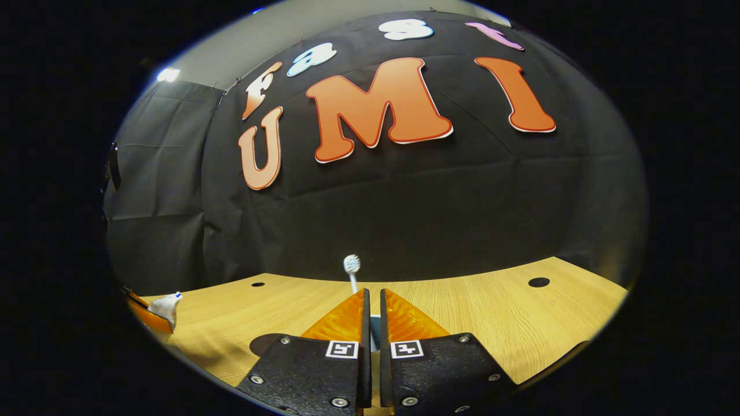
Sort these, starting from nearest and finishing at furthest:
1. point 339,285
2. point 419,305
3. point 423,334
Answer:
point 423,334 < point 419,305 < point 339,285

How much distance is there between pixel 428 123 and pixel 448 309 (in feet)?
1.51

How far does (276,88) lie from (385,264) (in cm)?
82.1

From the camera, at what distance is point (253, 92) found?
53.3 centimetres

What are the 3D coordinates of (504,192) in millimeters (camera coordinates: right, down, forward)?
(315, -55, 351)

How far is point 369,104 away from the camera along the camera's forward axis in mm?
401

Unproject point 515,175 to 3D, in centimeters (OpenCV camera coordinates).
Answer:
(34.0, -10.1, 33.0)

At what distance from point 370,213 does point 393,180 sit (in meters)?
0.11

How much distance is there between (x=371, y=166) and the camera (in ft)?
1.46

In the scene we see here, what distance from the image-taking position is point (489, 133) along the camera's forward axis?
32.8 centimetres

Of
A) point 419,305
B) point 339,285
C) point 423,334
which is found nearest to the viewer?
point 423,334

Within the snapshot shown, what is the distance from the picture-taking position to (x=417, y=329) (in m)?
0.08

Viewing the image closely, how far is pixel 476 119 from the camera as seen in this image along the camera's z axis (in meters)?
0.33

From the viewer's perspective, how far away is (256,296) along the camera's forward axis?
1.379 ft

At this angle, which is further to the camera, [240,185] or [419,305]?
[240,185]

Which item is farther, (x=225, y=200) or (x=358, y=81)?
(x=225, y=200)

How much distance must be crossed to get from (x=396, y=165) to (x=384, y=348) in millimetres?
416

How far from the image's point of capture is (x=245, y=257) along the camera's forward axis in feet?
2.19

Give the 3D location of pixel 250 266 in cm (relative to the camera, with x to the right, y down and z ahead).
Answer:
(-54.4, 26.9, 67.4)

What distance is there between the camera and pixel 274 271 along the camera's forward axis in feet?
2.25

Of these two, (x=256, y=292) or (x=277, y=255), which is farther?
(x=277, y=255)

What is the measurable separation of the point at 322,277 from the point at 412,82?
72.2 centimetres

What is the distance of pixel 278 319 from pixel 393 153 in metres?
0.51
